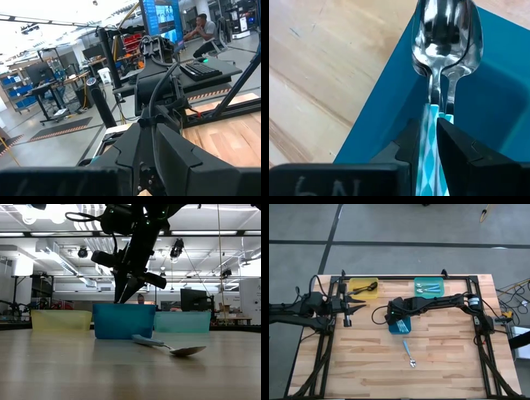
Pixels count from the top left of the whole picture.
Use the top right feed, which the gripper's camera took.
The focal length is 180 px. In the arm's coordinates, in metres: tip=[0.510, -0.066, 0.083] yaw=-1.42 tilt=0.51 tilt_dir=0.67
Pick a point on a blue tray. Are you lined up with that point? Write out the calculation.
Blue tray: pixel (514, 109)
Where the gripper would land: (444, 121)
Gap right in the image ≈ 0.066 m
Gap up in the image ≈ 0.012 m
Image right, in the arm's axes = (cos(yaw), sin(yaw)) = (cos(-1.42), sin(-1.42)) = (0.150, -0.989)
Image up, in the arm's axes = (-sin(yaw), cos(yaw)) = (0.989, 0.150)
Move = gap right × image right + gap up × image up = 0.066 × (0.150, -0.989) + 0.012 × (0.989, 0.150) = (0.022, -0.063) m
New position = tip + move = (0.510, -0.066) + (0.022, -0.063) = (0.532, -0.129) m
Distance to move = √(0.022² + (-0.063)²) = 0.067 m
Lined up (within 0.02 m)? 0.067 ≥ 0.02, so no
